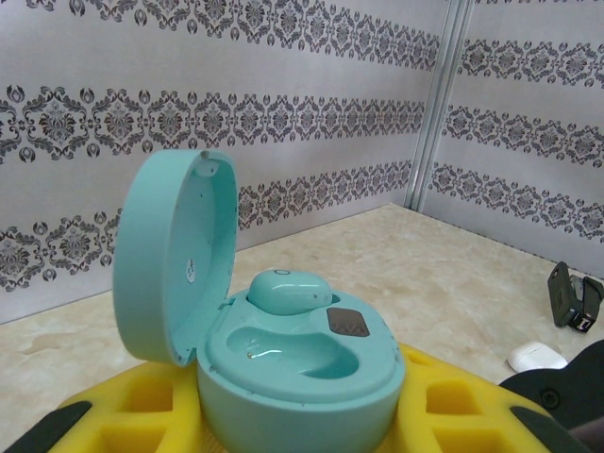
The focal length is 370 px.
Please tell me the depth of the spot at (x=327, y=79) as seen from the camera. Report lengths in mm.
Roughly 603 mm
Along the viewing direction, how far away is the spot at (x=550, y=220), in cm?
Roughly 74.5 cm
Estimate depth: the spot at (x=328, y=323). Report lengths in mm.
Roughly 79 mm
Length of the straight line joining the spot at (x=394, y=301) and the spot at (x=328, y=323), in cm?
Roughly 45.3 cm
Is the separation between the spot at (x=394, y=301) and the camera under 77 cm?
Yep
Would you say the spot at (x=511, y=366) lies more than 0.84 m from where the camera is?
Nope
